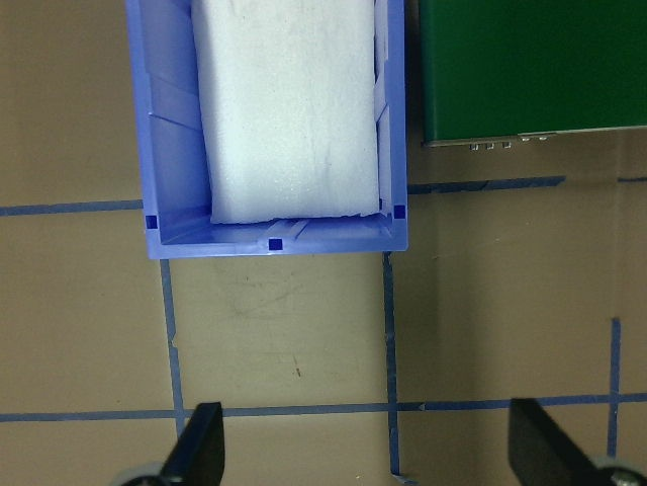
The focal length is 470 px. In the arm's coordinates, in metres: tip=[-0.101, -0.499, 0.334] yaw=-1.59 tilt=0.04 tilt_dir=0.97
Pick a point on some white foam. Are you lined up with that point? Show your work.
White foam: at (286, 75)
Spot straight below the gripper: (350, 269)
Offset right in the picture ≈ -0.058 m
Offset up in the picture ≈ 0.191 m
Picture right, in the arm's axes = (cos(yaw), sin(yaw)) = (cos(-1.59), sin(-1.59)) = (-0.019, -1.000)
Picture up, in the arm's axes = (-sin(yaw), cos(yaw)) = (1.000, -0.019)
Move = offset right × picture right + offset up × picture up = -0.058 × (-0.019, -1.000) + 0.191 × (1.000, -0.019) = (0.192, 0.054) m
Target = tip + move = (-0.101, -0.499) + (0.192, 0.054) = (0.091, -0.445) m
Distance to move = √(0.192² + 0.054²) = 0.199 m
Lined up (within 0.02 m)? 0.199 ≥ 0.02, so no
